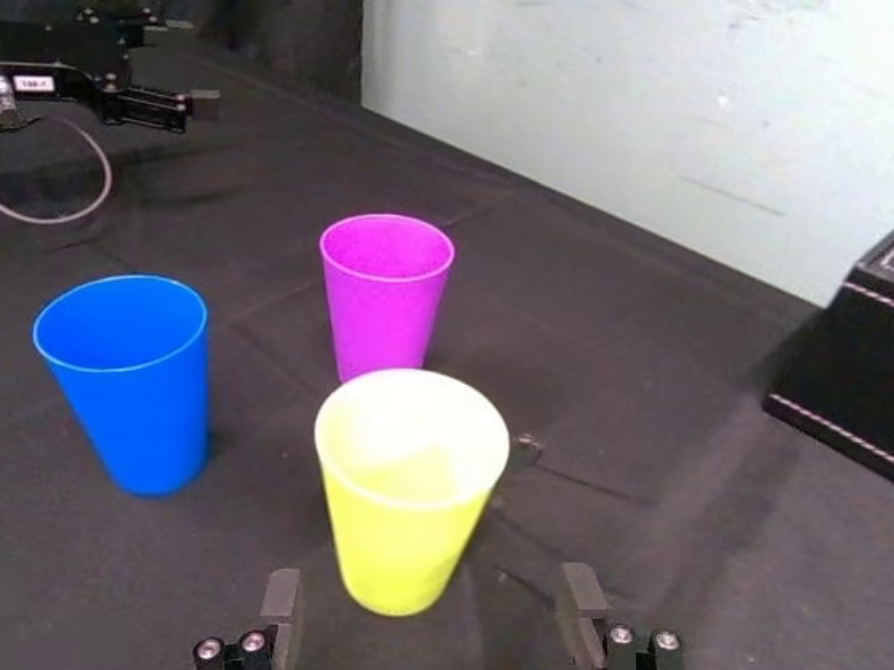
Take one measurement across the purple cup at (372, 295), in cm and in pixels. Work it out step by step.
True size ≈ 5.6 cm
Edge pixels: (328, 302), (444, 286)
Apparent size = √((444 − 328)² + (302 − 286)²) = 117 px
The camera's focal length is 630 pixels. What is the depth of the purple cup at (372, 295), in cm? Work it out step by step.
Distance = focal length × true size ÷ apparent size = 630 × 5.6 ÷ 117 = 30.2 cm
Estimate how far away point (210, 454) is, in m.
0.301
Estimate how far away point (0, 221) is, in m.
0.447
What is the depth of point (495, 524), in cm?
28.3
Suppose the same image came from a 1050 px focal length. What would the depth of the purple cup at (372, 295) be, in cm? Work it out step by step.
Distance = focal length × true size ÷ apparent size = 1050 × 5.6 ÷ 117 = 50.3 cm
